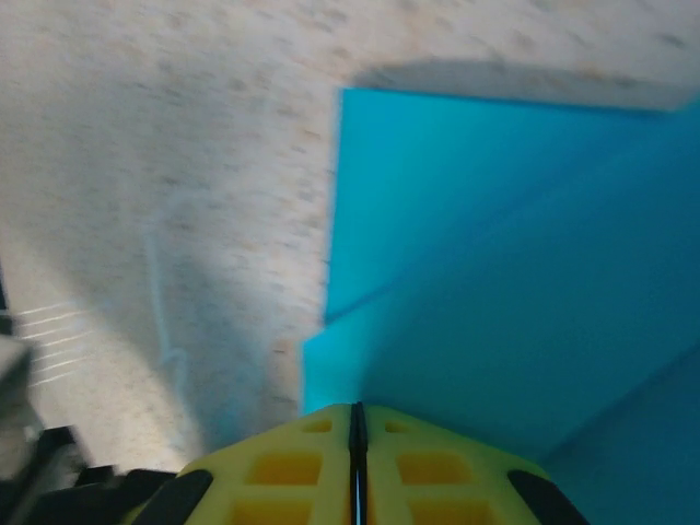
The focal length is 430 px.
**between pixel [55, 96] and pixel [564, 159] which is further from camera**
Pixel [55, 96].

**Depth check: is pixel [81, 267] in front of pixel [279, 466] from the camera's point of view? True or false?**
False.

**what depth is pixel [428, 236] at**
0.081 m.

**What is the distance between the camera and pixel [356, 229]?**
0.094 m.

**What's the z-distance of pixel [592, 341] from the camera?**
0.062 m.

